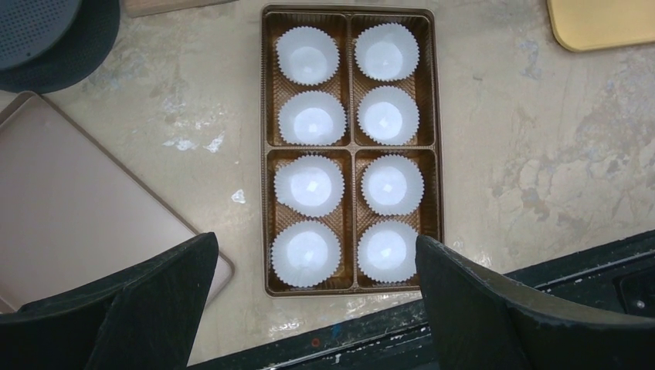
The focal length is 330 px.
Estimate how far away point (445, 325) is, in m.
0.110
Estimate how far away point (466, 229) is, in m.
0.425
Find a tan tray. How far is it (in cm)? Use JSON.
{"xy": [342, 21], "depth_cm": 38.2}
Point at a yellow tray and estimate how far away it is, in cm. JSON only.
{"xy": [594, 23], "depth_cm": 45.3}
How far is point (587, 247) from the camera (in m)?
0.437
